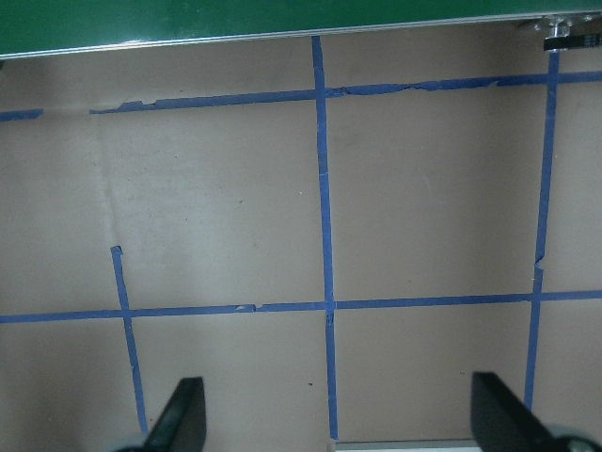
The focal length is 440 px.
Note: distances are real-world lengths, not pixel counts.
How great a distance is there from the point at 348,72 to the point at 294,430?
44.0 cm

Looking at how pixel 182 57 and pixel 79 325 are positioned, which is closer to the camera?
pixel 182 57

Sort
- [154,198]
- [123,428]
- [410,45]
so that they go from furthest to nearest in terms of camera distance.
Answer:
[123,428]
[154,198]
[410,45]

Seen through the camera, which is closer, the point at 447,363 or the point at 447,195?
the point at 447,195

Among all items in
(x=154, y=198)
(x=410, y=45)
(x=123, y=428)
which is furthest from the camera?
(x=123, y=428)

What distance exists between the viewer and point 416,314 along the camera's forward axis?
20.27 inches

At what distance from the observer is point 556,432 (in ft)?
1.792

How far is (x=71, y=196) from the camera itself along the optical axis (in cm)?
49.5

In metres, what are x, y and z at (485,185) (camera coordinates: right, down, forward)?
(0.198, -0.043, 0.475)

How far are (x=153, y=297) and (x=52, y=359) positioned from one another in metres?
0.163

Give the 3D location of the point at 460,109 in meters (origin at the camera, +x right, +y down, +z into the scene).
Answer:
(0.163, -0.121, 0.457)

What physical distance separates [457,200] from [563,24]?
0.190 metres

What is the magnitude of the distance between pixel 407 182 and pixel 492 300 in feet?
0.572

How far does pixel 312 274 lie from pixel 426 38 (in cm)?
28.0

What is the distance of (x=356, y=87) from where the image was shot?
0.455 m

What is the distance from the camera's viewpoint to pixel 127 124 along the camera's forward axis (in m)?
0.473

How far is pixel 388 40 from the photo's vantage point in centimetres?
44.3

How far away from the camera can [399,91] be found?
45.5cm

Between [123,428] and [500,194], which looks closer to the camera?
[500,194]

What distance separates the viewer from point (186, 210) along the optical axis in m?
0.494

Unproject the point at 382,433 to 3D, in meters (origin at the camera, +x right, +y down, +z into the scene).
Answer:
(0.099, 0.266, 0.556)

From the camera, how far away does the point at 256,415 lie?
1.827ft

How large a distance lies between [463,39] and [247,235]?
0.308 metres
